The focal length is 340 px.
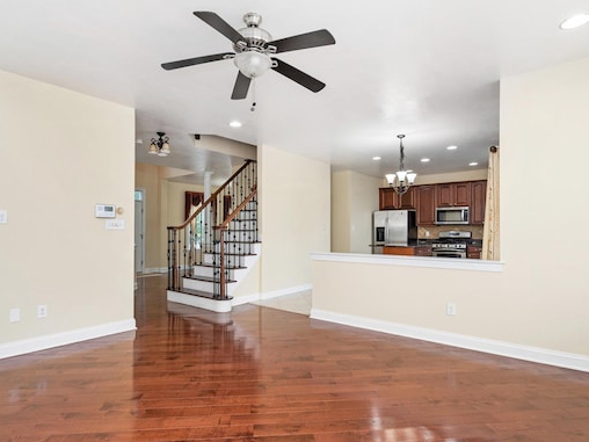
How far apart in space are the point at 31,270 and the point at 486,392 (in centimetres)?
409

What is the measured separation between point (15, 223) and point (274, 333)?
9.23ft

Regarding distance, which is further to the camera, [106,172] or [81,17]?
[106,172]

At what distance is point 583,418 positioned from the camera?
2.16 meters

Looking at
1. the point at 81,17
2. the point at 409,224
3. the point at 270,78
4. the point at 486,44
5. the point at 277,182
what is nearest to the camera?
the point at 81,17

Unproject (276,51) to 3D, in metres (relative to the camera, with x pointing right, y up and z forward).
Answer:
(-0.12, 1.05, 2.15)

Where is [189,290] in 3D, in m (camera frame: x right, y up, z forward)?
(-1.76, -1.17, 5.66)

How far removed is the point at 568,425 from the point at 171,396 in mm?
2537

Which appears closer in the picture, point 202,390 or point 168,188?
point 202,390

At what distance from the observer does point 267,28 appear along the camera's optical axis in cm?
245

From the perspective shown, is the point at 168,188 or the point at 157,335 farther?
the point at 168,188

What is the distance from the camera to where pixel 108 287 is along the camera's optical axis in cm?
381

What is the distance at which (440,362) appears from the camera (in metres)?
3.06

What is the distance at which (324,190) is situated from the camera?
736 centimetres

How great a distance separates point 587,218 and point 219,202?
8.15 metres

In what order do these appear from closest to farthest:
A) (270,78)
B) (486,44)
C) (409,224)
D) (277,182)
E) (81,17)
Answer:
(81,17) < (486,44) < (270,78) < (277,182) < (409,224)

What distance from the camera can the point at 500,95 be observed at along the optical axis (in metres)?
3.41

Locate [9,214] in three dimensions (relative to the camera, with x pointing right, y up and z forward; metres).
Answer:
(-2.66, 0.06, 3.12)

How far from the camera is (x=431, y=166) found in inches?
298

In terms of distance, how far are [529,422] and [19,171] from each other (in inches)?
178

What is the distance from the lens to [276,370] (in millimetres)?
2836

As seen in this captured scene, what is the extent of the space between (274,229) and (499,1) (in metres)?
4.41

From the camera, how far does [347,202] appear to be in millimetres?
8240
